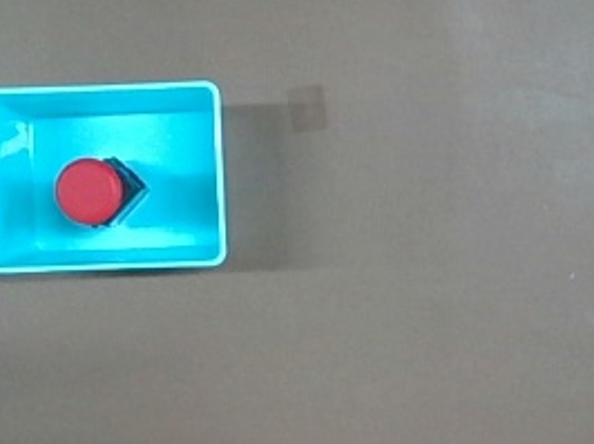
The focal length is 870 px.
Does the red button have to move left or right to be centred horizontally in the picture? right
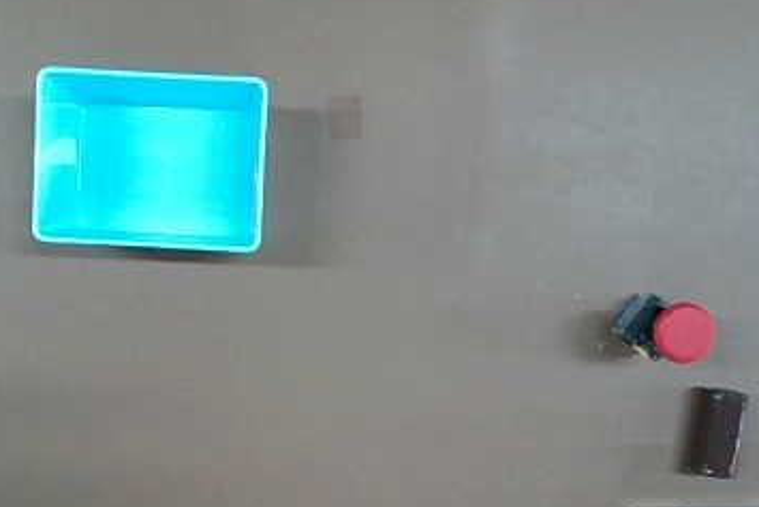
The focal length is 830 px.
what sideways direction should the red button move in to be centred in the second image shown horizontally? left
